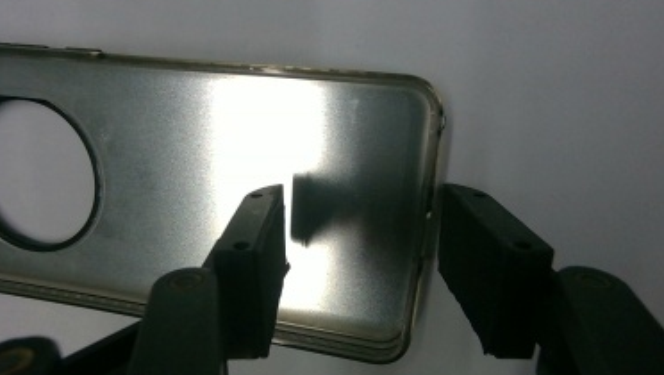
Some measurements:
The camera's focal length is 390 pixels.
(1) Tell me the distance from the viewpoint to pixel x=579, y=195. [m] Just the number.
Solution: 0.103
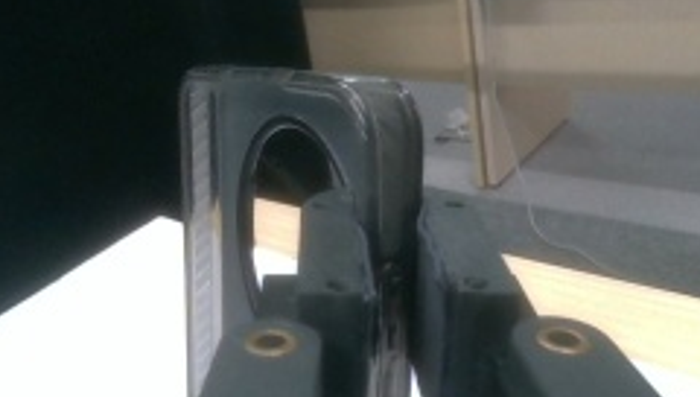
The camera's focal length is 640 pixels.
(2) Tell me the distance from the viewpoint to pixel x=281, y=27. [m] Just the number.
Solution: 1.443
